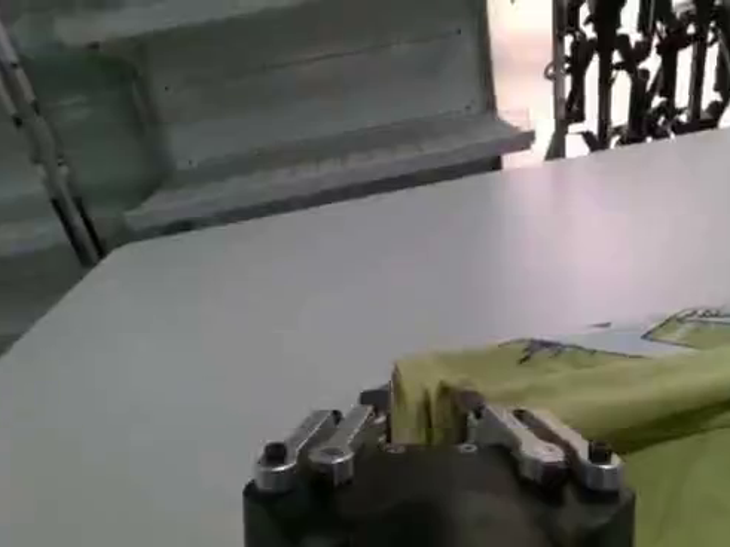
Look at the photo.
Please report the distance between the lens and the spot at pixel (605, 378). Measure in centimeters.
~22.7 cm
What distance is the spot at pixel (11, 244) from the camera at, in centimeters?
~105.2 cm
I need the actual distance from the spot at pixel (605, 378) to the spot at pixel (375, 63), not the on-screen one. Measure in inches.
~48.2 in
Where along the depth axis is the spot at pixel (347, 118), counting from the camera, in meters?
~1.342 m
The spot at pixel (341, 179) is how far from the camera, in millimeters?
~1061 mm
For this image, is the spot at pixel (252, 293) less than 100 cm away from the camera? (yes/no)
Yes
